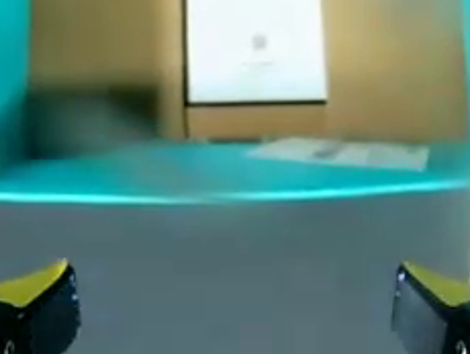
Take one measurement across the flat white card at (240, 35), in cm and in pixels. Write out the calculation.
Physical size ~ 11.2 cm
Endpoints: (186, 35), (323, 35)
Size in the image = 323 - 186 = 137 px
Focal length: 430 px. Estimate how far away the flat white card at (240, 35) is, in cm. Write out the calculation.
Depth = focal length * physical size / size in the image = 430 * 11.2 / 137 = 35.2 cm
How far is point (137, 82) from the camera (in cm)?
34.4
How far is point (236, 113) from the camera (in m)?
0.346
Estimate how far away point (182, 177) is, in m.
0.227
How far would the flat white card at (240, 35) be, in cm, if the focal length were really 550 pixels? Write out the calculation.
Depth = focal length * physical size / size in the image = 550 * 11.2 / 137 = 45.0 cm
